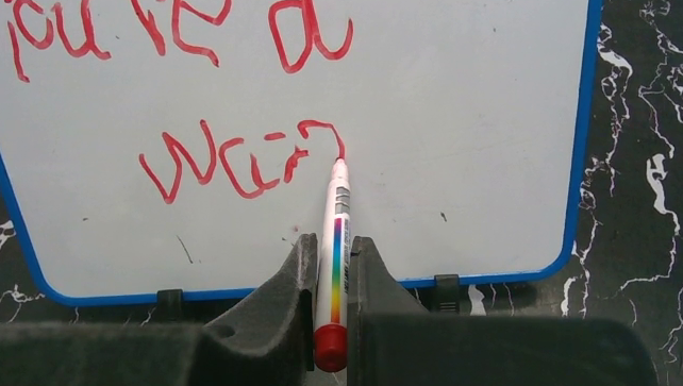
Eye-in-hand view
> What is the distance between the camera and the surface at (x=410, y=216)? A rough figure will do. Don't use digits.
Twenty-four centimetres.
> which of the surface at (x=629, y=155) and the surface at (x=376, y=162) does the camera see from farther away
The surface at (x=629, y=155).
> What's the distance from my viewpoint to the surface at (x=60, y=224)? A rough figure will do. Don't use digits.
Twenty-five centimetres.
> Let me know the depth of the surface at (x=393, y=301). A rough figure will do. Don't use digits.
Nine centimetres.
> Give me the range from the camera to the surface at (x=621, y=156). A rough figure will do. Don't use digits.
Thirty-two centimetres.
> Range to the surface at (x=16, y=116)? A rough figure will do. Don't use digits.
Twenty-three centimetres.
